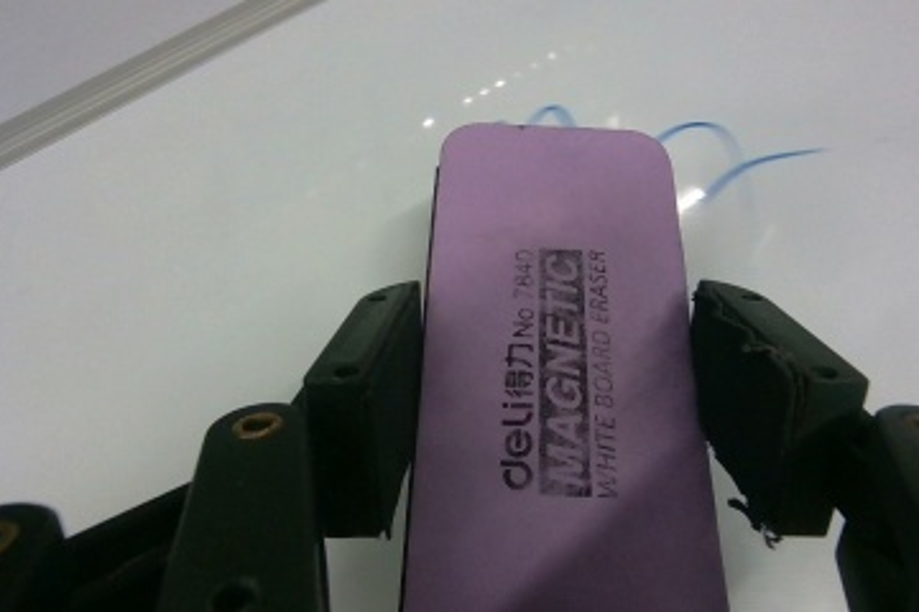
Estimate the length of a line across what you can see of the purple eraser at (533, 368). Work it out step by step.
True size: about 4.2 cm
Edges: (425, 368), (690, 368)
Size in pixels = 690 - 425 = 265 px
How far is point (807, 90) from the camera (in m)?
0.160
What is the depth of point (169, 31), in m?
0.203
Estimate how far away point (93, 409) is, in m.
0.138
